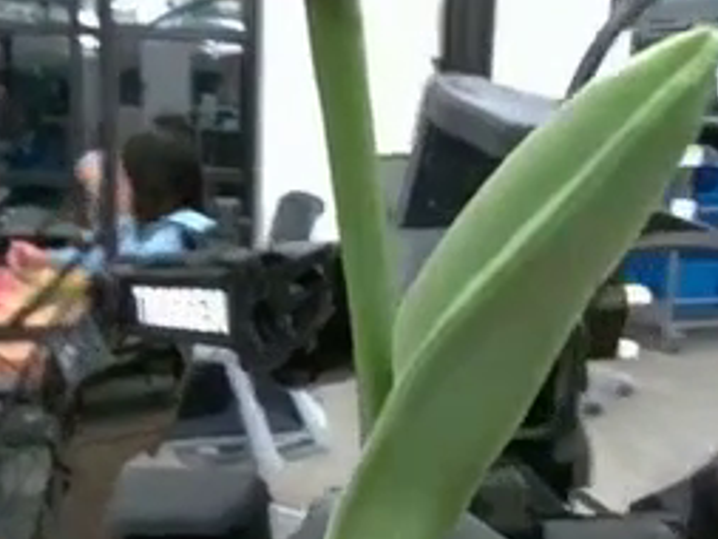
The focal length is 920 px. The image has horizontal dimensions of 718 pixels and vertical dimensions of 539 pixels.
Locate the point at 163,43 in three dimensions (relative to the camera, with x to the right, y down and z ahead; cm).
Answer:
(-93.5, -106.0, 444.1)

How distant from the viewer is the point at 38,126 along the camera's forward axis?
4.398 m

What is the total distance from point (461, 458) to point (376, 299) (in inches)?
0.78

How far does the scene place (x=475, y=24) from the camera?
756 millimetres

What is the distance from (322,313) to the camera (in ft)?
1.128

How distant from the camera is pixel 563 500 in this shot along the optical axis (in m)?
0.248

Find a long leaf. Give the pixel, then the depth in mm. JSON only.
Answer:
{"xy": [532, 276], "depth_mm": 78}

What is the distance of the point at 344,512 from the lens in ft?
0.270

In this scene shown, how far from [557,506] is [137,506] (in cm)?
11.2

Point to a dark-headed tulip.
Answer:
(344, 163)

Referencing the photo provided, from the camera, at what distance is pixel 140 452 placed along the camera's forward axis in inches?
22.54

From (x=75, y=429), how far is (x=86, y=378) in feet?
0.116

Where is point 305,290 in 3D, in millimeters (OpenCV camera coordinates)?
(-21, 9, 353)

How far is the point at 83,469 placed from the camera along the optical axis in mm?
565

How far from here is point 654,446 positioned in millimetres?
3815

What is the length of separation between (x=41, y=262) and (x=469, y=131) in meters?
2.335
